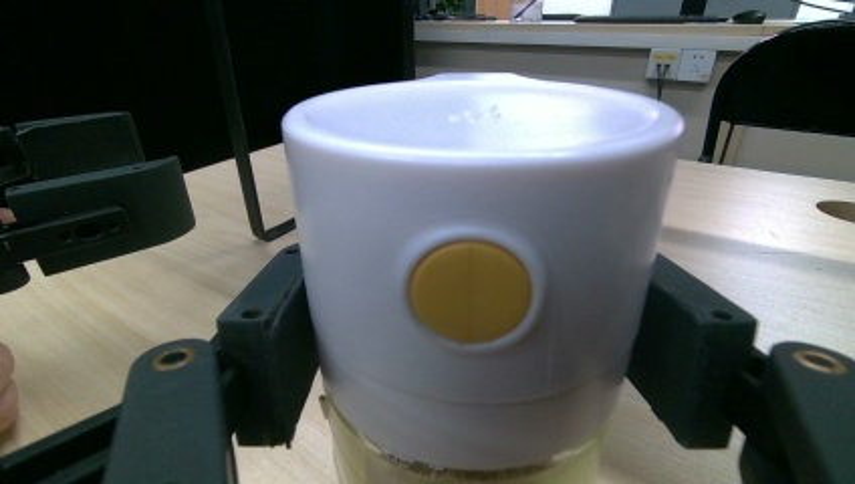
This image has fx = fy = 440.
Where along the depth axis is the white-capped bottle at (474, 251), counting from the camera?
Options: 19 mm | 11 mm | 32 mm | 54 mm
54 mm
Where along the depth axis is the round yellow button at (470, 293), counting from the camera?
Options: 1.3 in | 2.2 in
2.2 in
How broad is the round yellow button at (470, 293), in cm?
1.6 cm
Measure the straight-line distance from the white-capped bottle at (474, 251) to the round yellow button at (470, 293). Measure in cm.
0.6 cm
